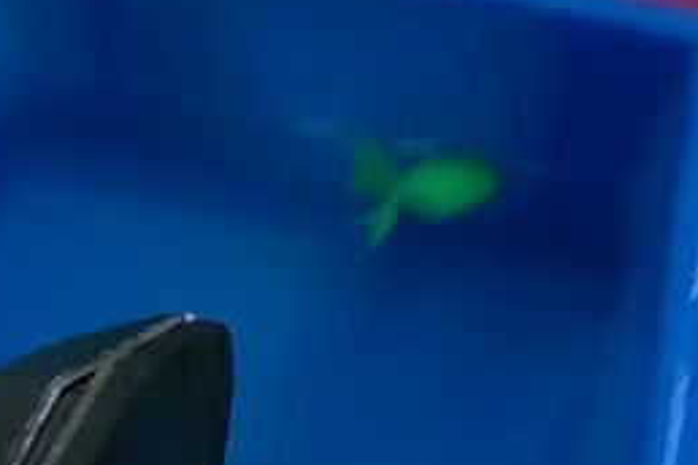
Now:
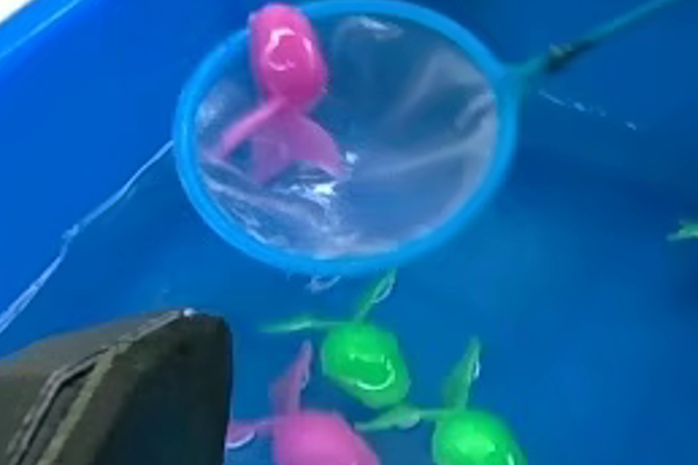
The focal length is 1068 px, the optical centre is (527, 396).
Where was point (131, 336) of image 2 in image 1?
on the gripper
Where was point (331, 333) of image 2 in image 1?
hidden
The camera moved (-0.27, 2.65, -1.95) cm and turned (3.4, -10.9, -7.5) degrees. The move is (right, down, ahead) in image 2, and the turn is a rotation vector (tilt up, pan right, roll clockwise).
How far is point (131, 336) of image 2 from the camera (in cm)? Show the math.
Match in image 1: it moves with the camera, so can't triangulate
Depth by eye ≈ 7.8 cm
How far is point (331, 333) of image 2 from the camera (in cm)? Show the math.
Match in image 1: hidden, so can't triangulate
Depth by eye ≈ 23.5 cm
